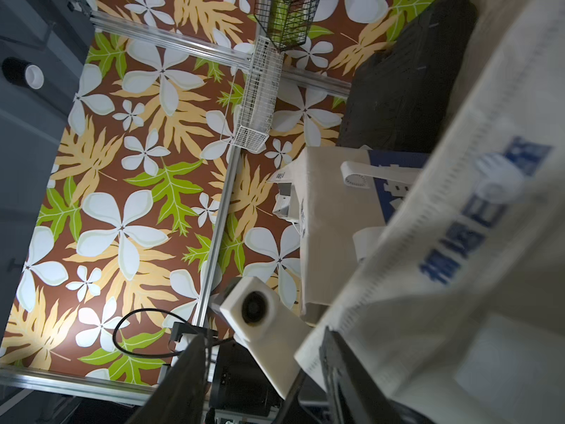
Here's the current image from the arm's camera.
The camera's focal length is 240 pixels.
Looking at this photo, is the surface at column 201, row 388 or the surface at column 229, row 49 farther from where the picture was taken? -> the surface at column 229, row 49
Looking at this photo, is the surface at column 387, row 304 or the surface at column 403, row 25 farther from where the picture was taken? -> the surface at column 403, row 25
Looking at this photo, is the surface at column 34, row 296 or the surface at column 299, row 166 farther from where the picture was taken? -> the surface at column 34, row 296
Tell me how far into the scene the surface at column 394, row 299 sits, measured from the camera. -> 9.4cm
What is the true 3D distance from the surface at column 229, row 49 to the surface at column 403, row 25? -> 51.4cm
